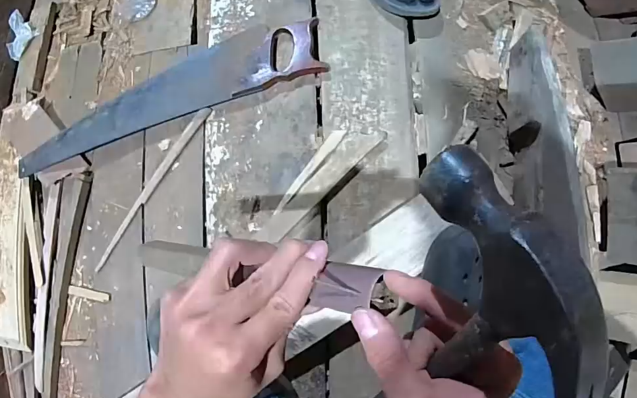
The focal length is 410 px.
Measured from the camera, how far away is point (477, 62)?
58.2 cm

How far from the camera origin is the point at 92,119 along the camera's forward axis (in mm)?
607

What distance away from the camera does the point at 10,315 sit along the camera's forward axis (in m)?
0.562

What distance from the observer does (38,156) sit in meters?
0.598

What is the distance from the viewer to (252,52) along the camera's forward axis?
59.7cm

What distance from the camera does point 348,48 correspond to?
0.615 meters

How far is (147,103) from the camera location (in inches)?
24.14
